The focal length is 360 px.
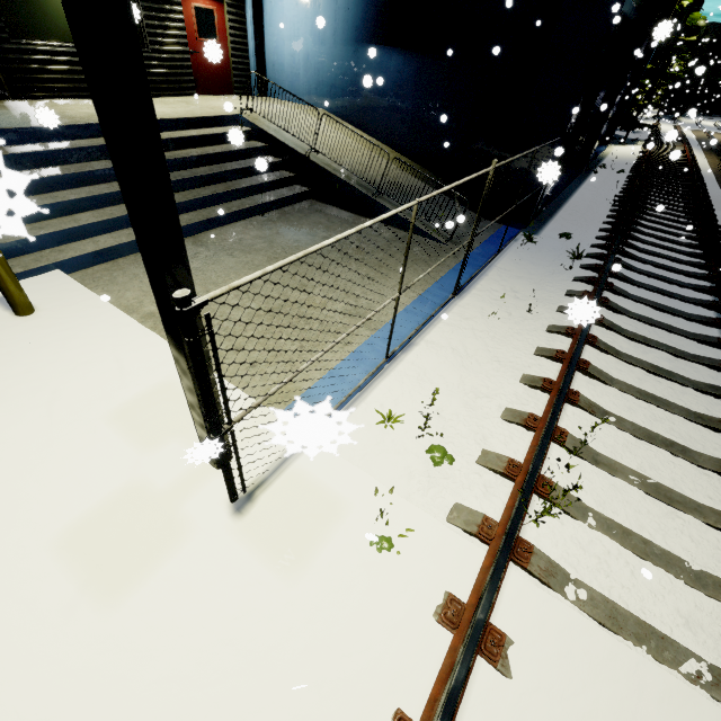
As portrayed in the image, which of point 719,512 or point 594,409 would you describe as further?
point 594,409

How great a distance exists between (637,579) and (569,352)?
299 cm

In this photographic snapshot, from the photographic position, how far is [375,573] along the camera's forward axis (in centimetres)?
278

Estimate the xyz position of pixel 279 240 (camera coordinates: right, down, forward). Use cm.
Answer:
(-166, -247, 742)

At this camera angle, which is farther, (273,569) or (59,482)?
(59,482)

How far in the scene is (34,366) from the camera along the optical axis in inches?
157

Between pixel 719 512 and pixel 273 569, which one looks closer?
pixel 273 569

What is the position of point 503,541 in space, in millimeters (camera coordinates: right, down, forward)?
(1137, 1443, 2877)

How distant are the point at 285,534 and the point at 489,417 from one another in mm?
2611

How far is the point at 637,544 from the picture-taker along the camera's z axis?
3207mm

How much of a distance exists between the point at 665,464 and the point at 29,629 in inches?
225

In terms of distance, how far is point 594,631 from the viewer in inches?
103

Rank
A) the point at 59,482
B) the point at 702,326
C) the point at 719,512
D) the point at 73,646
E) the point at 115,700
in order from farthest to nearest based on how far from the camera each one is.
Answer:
the point at 702,326, the point at 719,512, the point at 59,482, the point at 73,646, the point at 115,700

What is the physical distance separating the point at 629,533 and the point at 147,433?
4610 millimetres

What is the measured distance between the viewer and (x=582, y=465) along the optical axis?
12.5 ft

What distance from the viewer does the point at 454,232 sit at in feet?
26.7

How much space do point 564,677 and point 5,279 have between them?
21.9 ft

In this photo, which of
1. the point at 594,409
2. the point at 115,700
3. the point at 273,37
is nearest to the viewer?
the point at 115,700

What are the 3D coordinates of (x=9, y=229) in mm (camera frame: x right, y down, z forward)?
(-510, -191, 524)

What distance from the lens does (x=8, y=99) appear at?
773 cm

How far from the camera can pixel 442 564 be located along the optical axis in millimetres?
2869

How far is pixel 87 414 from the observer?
3.61m

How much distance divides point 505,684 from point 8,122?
10544 mm
